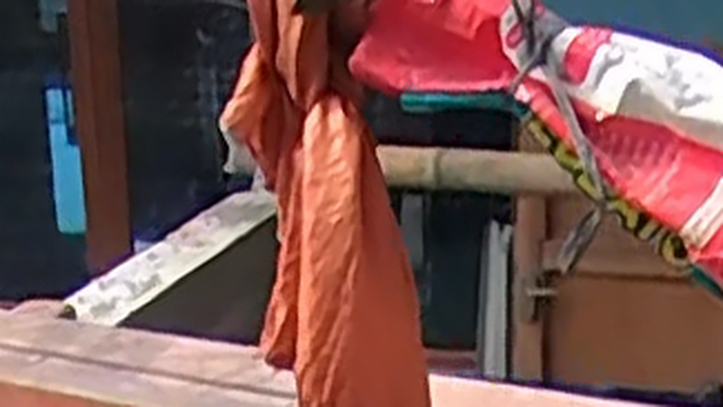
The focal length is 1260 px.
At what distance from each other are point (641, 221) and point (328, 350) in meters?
0.255

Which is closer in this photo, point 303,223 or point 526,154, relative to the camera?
point 303,223

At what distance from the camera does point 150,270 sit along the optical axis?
208.7 cm

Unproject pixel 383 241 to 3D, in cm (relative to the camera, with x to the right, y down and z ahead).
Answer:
(1.7, 3.0, 99.8)

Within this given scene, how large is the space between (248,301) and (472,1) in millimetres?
1297

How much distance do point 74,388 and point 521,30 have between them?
2.554 feet

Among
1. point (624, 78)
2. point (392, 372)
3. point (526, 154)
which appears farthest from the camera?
point (526, 154)

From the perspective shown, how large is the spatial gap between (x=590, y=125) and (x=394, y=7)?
16.7 cm

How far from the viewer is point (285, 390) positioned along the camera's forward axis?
1407 millimetres

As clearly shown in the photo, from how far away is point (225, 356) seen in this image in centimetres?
147.4

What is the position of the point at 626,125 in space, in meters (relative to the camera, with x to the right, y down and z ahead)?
(0.186, -0.055, 0.894)

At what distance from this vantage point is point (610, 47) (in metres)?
0.912

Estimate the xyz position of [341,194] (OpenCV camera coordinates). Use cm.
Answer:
(-1.5, -0.7, 96.4)

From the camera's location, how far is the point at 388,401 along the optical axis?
100.2 centimetres

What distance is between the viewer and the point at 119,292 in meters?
2.043

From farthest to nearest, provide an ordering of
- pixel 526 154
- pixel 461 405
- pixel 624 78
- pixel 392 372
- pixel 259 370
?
pixel 526 154 → pixel 259 370 → pixel 461 405 → pixel 392 372 → pixel 624 78

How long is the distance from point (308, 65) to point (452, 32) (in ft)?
0.385

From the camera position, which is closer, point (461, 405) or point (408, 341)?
point (408, 341)

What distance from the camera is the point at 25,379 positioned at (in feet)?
4.844

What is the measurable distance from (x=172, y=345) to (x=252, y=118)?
57.1 cm

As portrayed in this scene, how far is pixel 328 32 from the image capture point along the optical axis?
959 mm

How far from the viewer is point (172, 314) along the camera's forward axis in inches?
79.19

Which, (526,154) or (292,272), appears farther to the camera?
(526,154)
